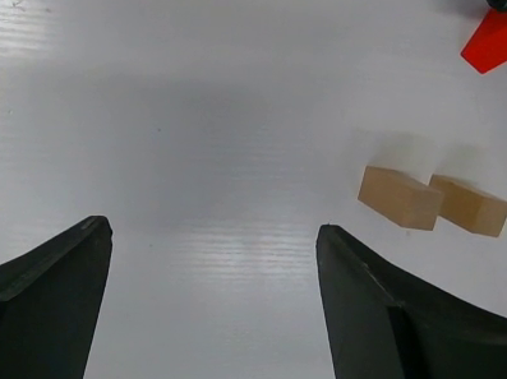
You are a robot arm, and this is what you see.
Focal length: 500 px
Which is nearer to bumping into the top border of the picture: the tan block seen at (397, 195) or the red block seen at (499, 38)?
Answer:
The red block.
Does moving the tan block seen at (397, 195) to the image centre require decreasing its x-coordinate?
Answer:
Yes.
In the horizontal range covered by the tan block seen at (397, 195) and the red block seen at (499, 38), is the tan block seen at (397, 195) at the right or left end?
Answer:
Left.
